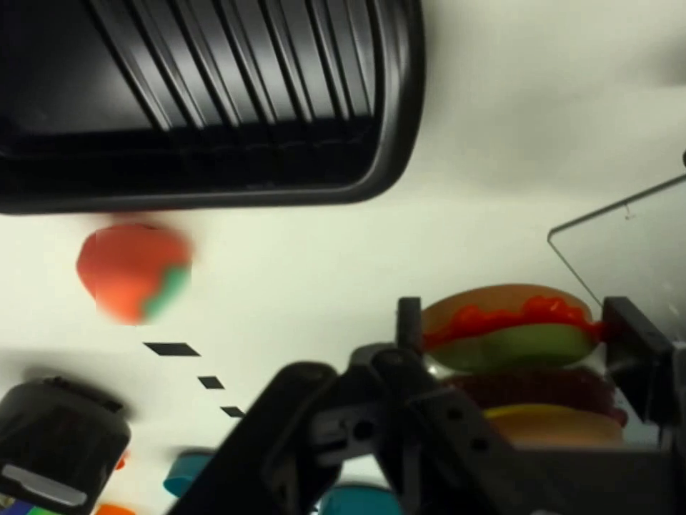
<question>Quick one: is the red toy at pixel [133, 266] under 3 in wide?
A: Yes
B: No</question>
<answer>A: Yes</answer>
<question>I want to know how far the red toy at pixel [133, 266] is from the camera.
A: 6.8 in
B: 17.2 in
C: 10.8 in</question>
<answer>C: 10.8 in</answer>
